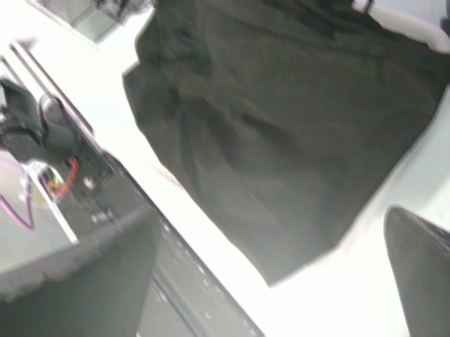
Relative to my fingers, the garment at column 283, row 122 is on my right.
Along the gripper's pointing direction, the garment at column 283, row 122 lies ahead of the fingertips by 178 millimeters.
